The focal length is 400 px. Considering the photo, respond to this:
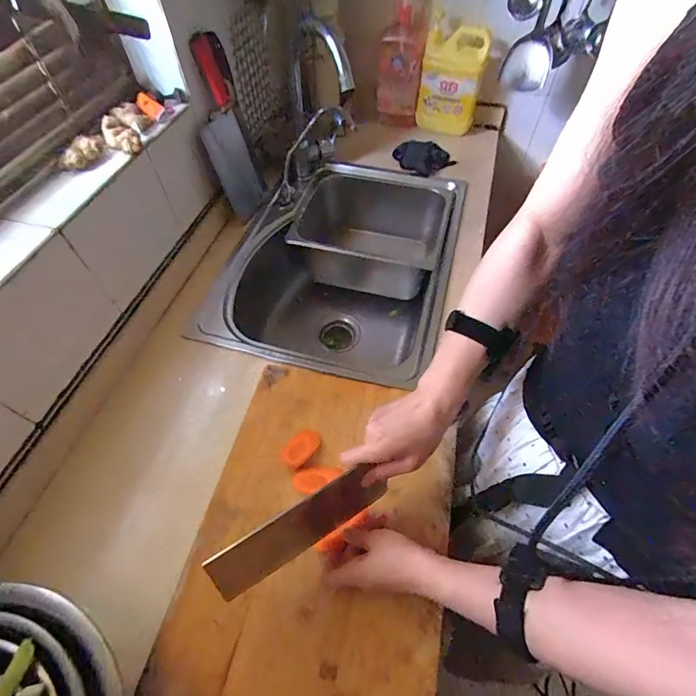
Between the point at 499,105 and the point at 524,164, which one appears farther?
the point at 524,164

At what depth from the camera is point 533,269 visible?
1.264ft

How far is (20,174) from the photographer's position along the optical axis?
0.520 m

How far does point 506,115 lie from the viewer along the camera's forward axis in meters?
1.001

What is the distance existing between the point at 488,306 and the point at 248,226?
612 millimetres

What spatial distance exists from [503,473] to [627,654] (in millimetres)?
196

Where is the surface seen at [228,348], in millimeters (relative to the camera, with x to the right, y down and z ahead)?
(-203, 2, 673)

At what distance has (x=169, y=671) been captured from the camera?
428 millimetres

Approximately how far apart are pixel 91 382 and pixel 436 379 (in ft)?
1.660

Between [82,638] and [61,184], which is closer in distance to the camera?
[82,638]

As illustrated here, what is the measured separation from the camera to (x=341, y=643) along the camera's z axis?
0.437m

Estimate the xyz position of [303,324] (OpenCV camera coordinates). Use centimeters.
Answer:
(-10.7, -5.6, 93.9)

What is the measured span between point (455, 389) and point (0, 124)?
24.87 inches

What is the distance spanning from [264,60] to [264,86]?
0.157 ft

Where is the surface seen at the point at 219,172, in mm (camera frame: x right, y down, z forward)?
(-256, -350, 789)

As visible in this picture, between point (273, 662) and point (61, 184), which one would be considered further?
point (61, 184)

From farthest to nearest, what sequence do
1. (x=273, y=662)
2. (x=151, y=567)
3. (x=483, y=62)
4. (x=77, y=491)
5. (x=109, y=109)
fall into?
(x=483, y=62), (x=109, y=109), (x=77, y=491), (x=151, y=567), (x=273, y=662)

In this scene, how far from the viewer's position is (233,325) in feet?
2.280

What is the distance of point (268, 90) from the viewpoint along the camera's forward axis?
0.912 m

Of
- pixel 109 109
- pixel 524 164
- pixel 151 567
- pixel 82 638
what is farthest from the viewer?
pixel 524 164

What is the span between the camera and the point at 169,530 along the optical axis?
51.6cm

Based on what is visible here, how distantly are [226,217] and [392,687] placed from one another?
814 millimetres

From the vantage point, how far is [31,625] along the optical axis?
0.377m
